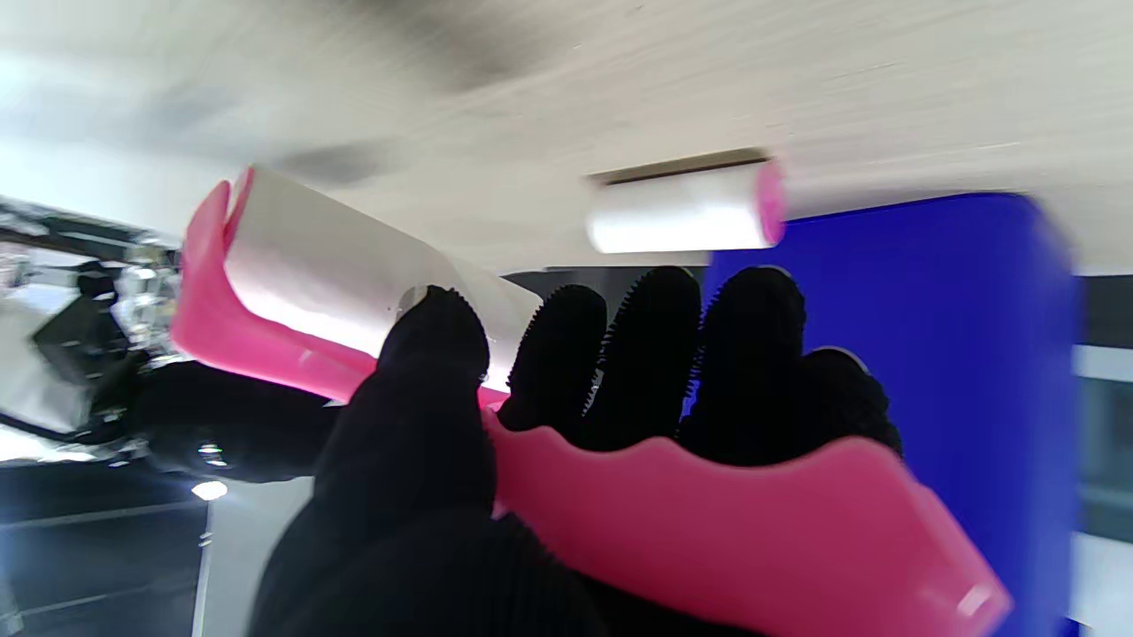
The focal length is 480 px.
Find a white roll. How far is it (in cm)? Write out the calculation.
Location: (710, 209)
Opposite edges: (588, 228), (784, 201)
Size in the image = sqrt((784 - 588)^2 + (228 - 201)^2) = 198 px
Real size ≈ 10.9 cm
Depth = focal length * real size / size in the image = 480 * 10.9 / 198 = 26.4 cm
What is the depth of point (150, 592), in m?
4.015
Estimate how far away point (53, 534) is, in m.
4.314
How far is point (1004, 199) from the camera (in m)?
0.240
